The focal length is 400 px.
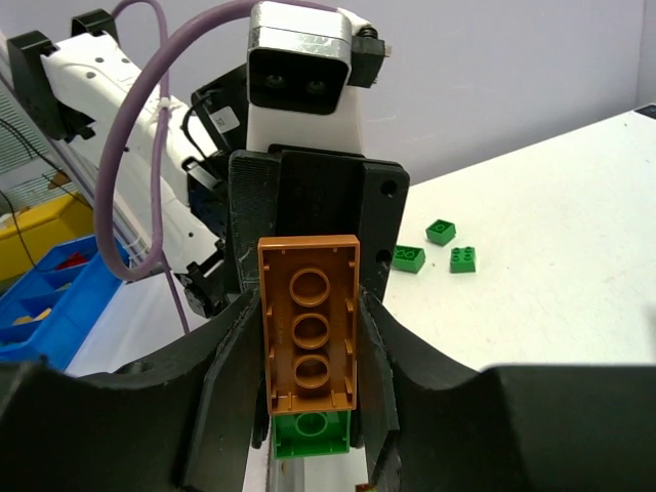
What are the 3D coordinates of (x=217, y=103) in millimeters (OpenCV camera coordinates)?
(-68, -92, 247)

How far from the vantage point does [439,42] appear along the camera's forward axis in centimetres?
69.2

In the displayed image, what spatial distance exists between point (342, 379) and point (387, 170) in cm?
9.6

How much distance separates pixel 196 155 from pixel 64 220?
350.7 centimetres

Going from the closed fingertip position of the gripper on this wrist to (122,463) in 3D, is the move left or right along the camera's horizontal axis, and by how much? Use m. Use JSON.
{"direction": "left", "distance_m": 0.020}

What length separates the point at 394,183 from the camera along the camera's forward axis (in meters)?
0.190

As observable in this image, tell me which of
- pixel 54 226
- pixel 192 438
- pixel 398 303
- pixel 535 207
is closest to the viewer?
pixel 192 438

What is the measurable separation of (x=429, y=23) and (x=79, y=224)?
3.388 meters

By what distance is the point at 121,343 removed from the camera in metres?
0.694

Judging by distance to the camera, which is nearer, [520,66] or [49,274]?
[520,66]

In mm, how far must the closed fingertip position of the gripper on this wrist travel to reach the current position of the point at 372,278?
47

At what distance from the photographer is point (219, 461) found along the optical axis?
8.4 cm

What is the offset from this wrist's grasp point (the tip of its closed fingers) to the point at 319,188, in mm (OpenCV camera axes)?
(2, -48, 47)

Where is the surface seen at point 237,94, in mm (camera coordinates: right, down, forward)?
(-56, -96, 244)

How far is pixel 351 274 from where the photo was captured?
0.132 metres

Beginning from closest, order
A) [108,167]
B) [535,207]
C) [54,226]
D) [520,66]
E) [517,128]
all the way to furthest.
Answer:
1. [108,167]
2. [535,207]
3. [520,66]
4. [517,128]
5. [54,226]

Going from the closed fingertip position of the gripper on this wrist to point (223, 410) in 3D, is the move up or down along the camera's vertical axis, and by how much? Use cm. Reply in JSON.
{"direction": "down", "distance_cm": 1.8}

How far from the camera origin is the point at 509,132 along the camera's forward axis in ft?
2.576

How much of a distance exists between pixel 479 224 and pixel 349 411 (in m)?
0.540

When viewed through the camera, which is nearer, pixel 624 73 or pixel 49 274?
pixel 624 73

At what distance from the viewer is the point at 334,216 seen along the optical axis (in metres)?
0.203

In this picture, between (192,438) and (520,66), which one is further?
(520,66)

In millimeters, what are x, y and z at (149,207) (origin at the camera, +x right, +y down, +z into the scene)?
(-209, -52, 467)

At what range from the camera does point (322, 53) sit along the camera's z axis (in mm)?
158

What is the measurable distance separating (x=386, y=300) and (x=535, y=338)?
194 mm

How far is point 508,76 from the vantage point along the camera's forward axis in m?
0.729

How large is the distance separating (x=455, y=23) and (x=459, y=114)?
0.513 ft
